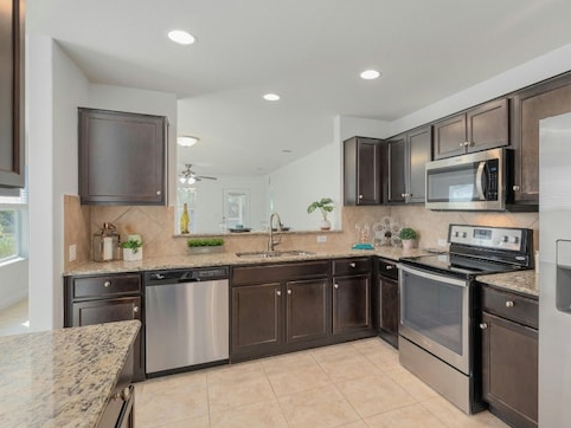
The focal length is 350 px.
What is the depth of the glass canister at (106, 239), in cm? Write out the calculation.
Opposite edges: (106, 222), (106, 262)
Actual size ≈ 34.5 cm
Apparent size = 262 - 222 = 40 px
Depth = focal length * actual size / apparent size = 350 * 34.5 / 40 = 301.9 cm
